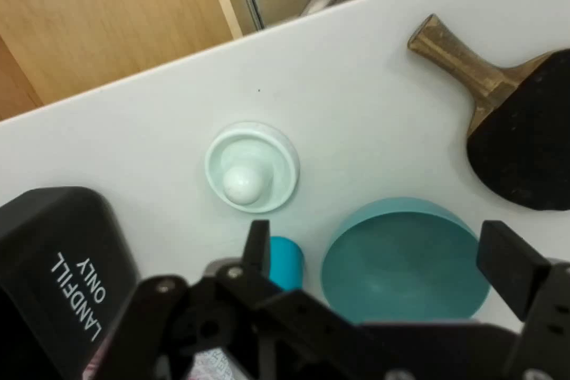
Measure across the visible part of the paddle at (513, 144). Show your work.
Physical span ≈ 13.5 cm
Opposite edges: (502, 197), (532, 59)
Span in pixels = √((532 − 502)² + (197 − 59)²) = 141 px
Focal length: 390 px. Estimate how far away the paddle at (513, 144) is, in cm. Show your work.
Distance = focal length × physical span / span in pixels = 390 × 13.5 / 141 = 37.3 cm
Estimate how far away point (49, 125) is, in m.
0.443
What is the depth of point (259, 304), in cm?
9.5
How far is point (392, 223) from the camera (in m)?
0.443
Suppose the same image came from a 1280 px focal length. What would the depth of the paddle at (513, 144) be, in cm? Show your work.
Distance = focal length × physical span / span in pixels = 1280 × 13.5 / 141 = 122.6 cm
